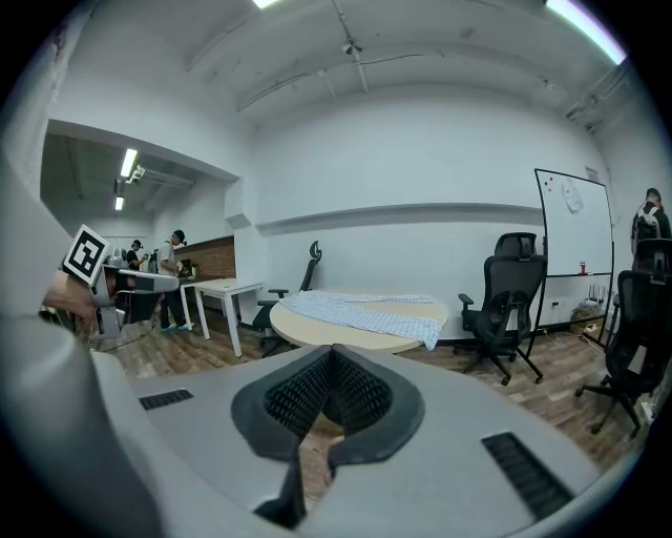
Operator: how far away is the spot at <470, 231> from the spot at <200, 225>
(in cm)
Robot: about 409 centimetres
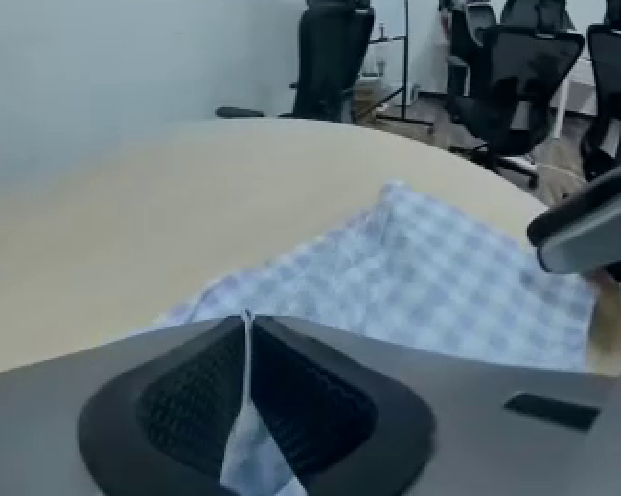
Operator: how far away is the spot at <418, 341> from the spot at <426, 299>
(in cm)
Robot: about 4 centimetres
